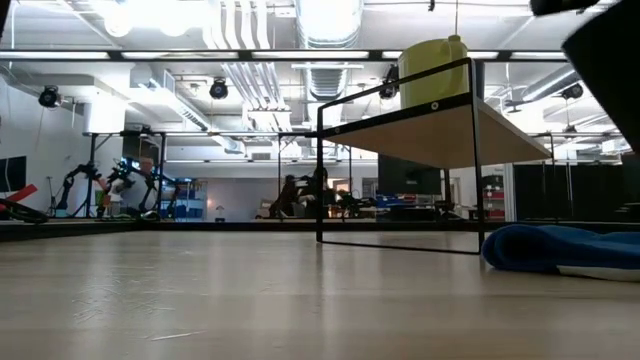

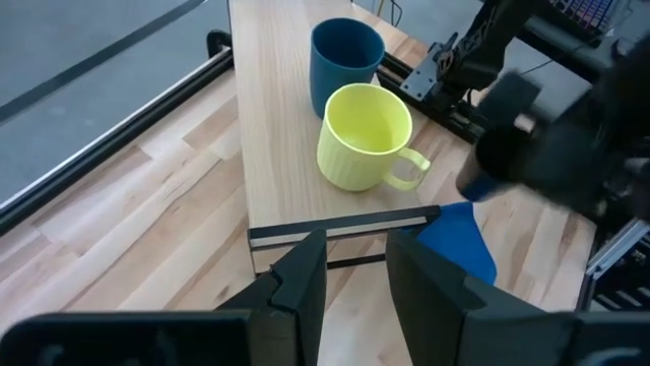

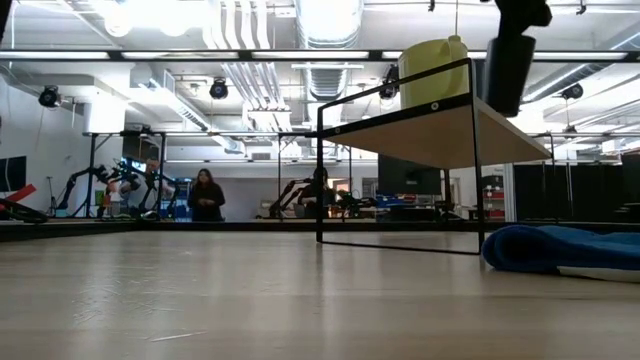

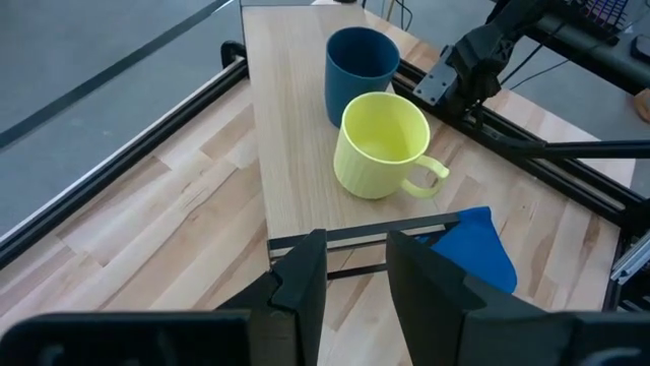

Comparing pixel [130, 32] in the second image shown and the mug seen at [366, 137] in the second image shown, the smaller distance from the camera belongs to the mug seen at [366, 137] in the second image shown.
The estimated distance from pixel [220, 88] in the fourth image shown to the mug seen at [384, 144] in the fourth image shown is 37.7 centimeters.
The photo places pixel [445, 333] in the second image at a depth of 6.5 centimeters.
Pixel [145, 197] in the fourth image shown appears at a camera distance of 50.4 centimeters.
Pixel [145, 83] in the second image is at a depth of 162.4 centimeters.
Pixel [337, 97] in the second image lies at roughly 32.7 centimeters from the camera.
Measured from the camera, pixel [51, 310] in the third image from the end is 40.5 centimeters away.
